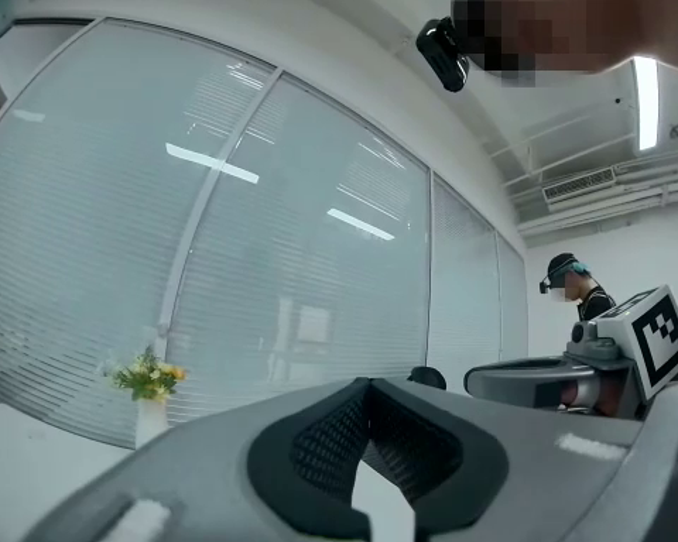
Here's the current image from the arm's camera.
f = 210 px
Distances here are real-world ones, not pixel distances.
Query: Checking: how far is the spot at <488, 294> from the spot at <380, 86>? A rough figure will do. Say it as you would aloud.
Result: One thousand seven hundred one millimetres
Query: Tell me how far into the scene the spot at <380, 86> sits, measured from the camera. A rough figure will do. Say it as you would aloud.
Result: One thousand one hundred seventy-one millimetres
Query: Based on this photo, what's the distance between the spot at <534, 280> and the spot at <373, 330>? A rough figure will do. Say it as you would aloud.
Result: Two thousand five hundred seventy-nine millimetres
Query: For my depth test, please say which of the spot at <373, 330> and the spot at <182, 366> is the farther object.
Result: The spot at <373, 330>
